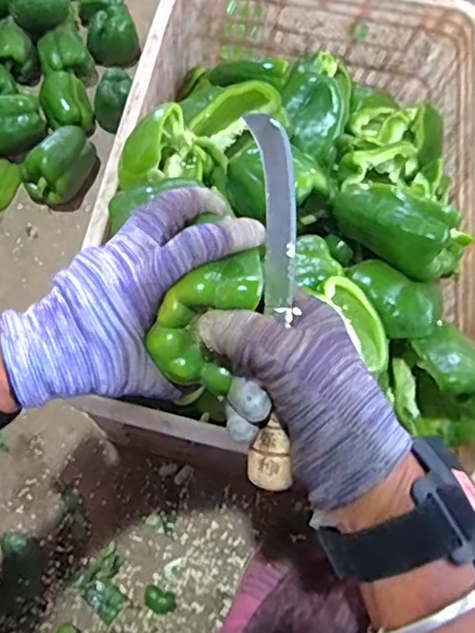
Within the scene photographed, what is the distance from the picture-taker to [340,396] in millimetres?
292

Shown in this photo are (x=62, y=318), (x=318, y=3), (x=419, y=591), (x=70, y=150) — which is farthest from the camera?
(x=70, y=150)

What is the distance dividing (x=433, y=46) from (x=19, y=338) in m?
0.627

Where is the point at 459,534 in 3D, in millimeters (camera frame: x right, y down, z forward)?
(93, 91, 284)

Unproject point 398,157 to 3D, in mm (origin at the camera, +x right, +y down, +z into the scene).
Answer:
(152, -155, 561)

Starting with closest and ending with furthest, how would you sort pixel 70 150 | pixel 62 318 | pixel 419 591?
pixel 419 591 → pixel 62 318 → pixel 70 150

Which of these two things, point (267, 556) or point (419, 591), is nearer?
point (419, 591)

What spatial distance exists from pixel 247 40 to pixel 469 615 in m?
0.661

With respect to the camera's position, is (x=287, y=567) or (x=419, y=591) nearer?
(x=419, y=591)

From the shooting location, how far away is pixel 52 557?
2.271 ft

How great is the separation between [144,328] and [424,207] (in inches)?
11.34

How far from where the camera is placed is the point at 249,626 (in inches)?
24.32

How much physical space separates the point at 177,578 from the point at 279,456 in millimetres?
451

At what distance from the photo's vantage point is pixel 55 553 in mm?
694

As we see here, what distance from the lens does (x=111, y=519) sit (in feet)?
2.331

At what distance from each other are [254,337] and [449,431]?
0.876 feet

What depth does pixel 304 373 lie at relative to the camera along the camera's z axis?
293mm

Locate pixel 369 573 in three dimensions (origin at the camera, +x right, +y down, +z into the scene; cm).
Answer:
(5.8, 11.5, 30.1)

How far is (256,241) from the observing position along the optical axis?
0.323 metres

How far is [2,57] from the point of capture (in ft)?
2.676

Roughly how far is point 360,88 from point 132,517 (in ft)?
1.958

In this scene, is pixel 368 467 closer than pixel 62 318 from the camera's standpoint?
Yes

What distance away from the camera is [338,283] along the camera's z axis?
46.7cm
